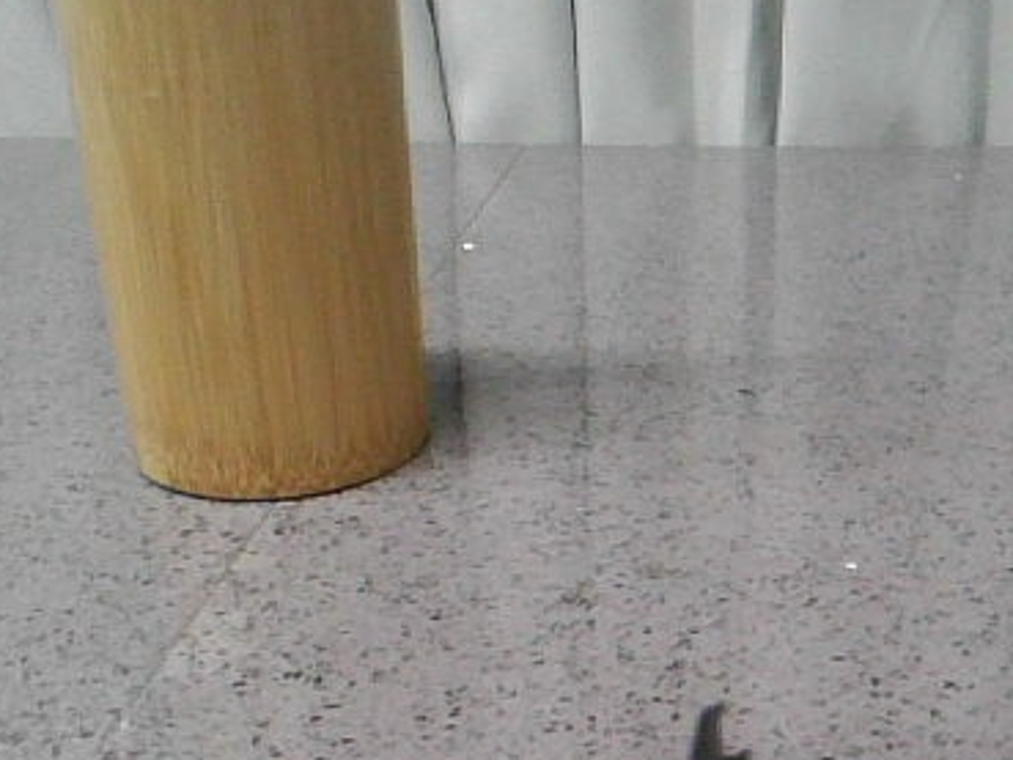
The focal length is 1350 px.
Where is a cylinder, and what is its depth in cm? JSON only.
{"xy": [256, 212], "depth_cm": 32.1}
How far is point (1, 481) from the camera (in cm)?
36.8
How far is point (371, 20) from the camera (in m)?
0.324
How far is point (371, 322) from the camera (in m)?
0.350
